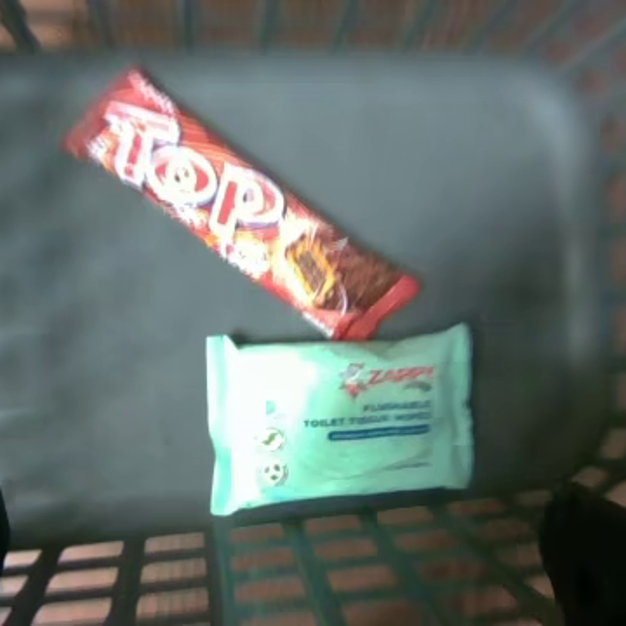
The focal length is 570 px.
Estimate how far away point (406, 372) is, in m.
0.264
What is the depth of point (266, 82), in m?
0.282
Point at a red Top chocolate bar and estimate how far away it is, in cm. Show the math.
Pixel: (136, 133)
Edges: (95, 104), (380, 319)
Apparent size = √((380 − 95)² + (319 − 104)²) = 357 px
Physical size ≈ 17.1 cm
Distance from the camera = focal length × physical size ÷ apparent size = 570 × 17.1 ÷ 357 = 27.3 cm
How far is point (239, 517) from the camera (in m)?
0.269
